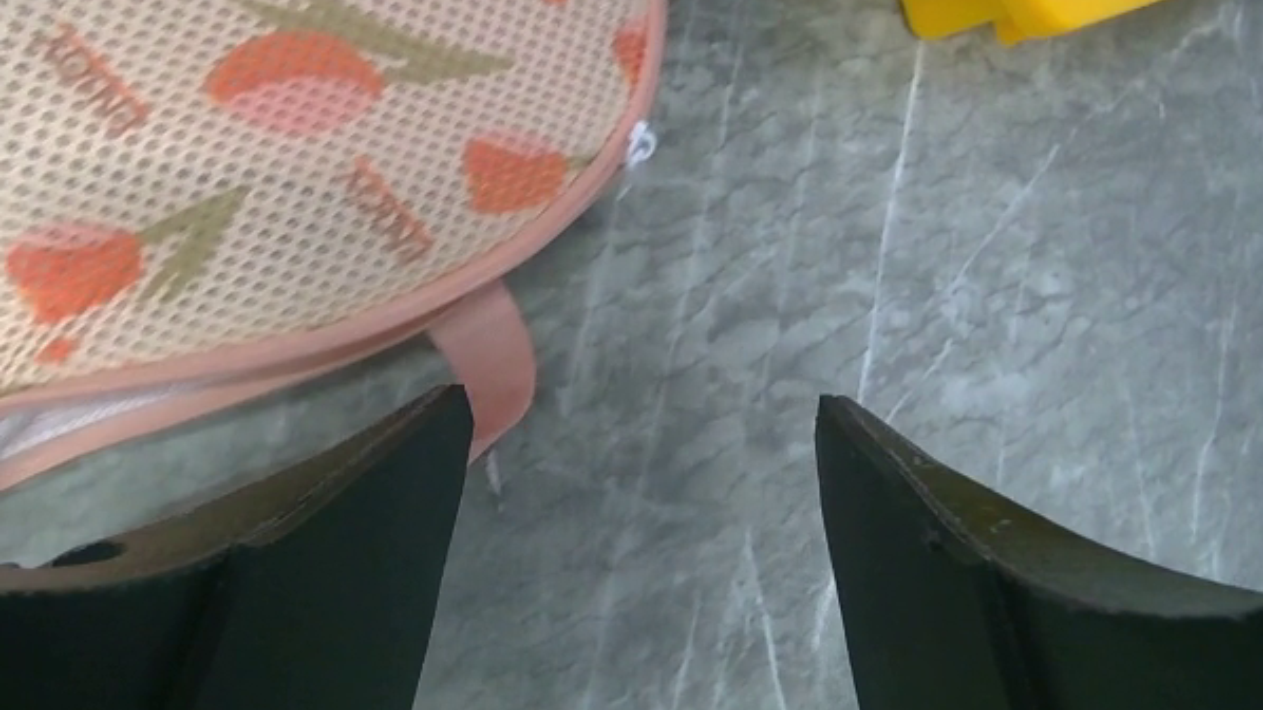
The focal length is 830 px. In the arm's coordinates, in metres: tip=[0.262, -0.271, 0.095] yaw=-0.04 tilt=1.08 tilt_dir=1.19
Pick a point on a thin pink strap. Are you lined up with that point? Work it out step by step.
Thin pink strap: pixel (480, 337)
Where the gripper would land if lowered straight down: (509, 404)
Error right in the picture: about -0.010 m
Error up in the picture: about 0.016 m
Picture right, in the arm's axes = (cos(yaw), sin(yaw)) = (cos(-0.04), sin(-0.04)) = (0.999, -0.040)
Picture up, in the arm's axes = (-sin(yaw), cos(yaw)) = (0.040, 0.999)
Move = error right * picture right + error up * picture up = -0.010 * (0.999, -0.040) + 0.016 * (0.040, 0.999) = (-0.009, 0.016) m
Goal = tip + move = (0.262, -0.271) + (-0.009, 0.016) = (0.253, -0.255) m
Distance to move = sqrt((-0.009)^2 + 0.016^2) = 0.018 m
Lined up (within 0.02 m)? 0.018 < 0.02, so yes
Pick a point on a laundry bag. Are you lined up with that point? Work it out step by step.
Laundry bag: pixel (330, 47)
Where the gripper would land if lowered straight down: (509, 404)
Error right in the picture: about -0.051 m
Error up in the picture: about 0.069 m
Picture right, in the arm's axes = (cos(yaw), sin(yaw)) = (cos(-0.04), sin(-0.04)) = (0.999, -0.040)
Picture up, in the arm's axes = (-sin(yaw), cos(yaw)) = (0.040, 0.999)
Move = error right * picture right + error up * picture up = -0.051 * (0.999, -0.040) + 0.069 * (0.040, 0.999) = (-0.048, 0.071) m
Goal = tip + move = (0.262, -0.271) + (-0.048, 0.071) = (0.214, -0.200) m
Distance to move = sqrt((-0.048)^2 + 0.071^2) = 0.086 m
Lined up (within 0.02 m)? 0.086 >= 0.02, so no
